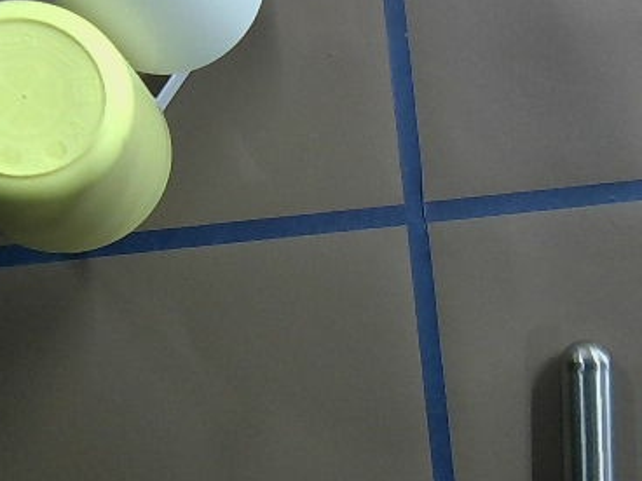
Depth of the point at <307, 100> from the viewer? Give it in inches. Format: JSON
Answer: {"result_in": 15.0}
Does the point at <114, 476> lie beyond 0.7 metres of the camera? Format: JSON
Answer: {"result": false}
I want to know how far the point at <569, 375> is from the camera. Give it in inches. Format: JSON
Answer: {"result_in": 14.1}
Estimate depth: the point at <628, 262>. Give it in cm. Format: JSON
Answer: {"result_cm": 37.1}
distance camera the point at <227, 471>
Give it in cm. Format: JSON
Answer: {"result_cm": 38.3}
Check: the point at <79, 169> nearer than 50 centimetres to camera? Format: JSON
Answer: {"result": true}
